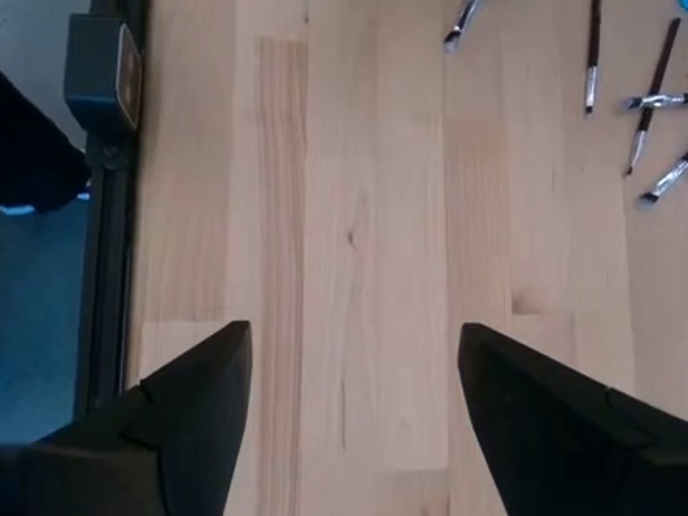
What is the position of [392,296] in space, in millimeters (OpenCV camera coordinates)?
(30, 24, 318)

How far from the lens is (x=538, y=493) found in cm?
7.8

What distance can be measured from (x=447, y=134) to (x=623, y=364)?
200mm

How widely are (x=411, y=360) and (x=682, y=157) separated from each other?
0.879ft

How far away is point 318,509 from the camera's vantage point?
0.949ft

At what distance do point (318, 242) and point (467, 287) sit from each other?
0.336 ft

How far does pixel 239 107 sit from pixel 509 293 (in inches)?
8.33

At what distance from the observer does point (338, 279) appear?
310 mm

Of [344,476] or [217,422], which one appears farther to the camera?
[344,476]

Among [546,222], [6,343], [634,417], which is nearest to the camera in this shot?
[634,417]

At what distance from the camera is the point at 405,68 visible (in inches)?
13.45

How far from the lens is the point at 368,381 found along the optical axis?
30.7 cm

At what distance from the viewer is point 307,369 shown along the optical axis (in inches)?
11.73

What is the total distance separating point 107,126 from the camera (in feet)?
0.837

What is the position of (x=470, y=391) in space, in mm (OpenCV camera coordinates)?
(25, 26, 101)

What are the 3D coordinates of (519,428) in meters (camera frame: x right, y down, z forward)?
(0.028, 0.027, 0.083)

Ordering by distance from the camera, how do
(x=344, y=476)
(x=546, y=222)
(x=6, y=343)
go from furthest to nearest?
1. (x=6, y=343)
2. (x=546, y=222)
3. (x=344, y=476)

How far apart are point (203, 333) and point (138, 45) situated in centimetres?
17.7

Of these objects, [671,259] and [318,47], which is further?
[671,259]

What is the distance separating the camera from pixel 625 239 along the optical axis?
14.61 inches

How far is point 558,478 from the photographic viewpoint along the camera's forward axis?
73 mm

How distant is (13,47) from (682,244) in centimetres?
126.8

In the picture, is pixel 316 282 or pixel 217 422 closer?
pixel 217 422
